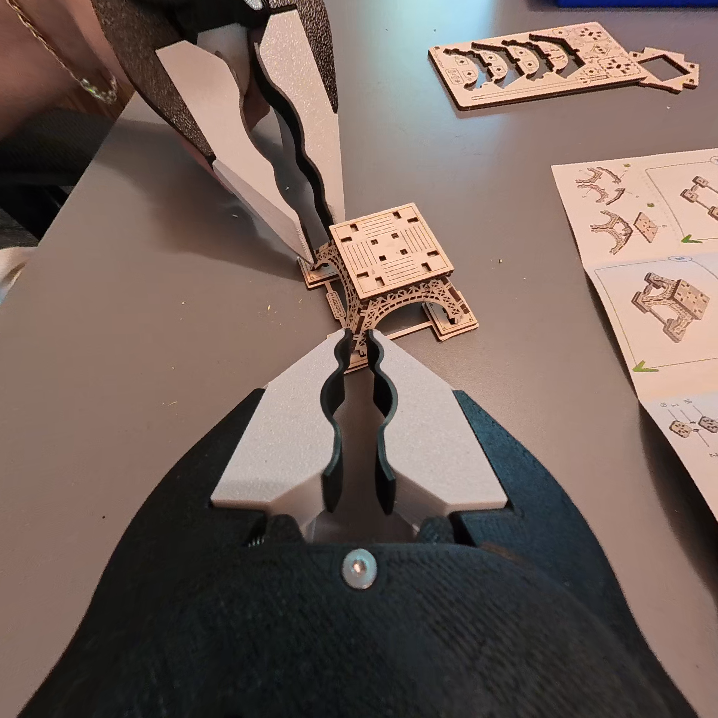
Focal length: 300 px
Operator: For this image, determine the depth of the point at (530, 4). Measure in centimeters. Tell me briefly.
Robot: The distance between the lens and the point at (530, 4) is 30.9 centimeters.
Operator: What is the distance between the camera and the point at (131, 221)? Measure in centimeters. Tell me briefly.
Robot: The point at (131, 221) lies at roughly 20.4 centimeters from the camera.
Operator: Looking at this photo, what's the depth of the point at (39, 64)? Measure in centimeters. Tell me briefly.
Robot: The camera is separated from the point at (39, 64) by 19.4 centimeters.
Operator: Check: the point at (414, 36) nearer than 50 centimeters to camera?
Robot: Yes
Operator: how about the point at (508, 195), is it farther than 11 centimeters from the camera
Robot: Yes
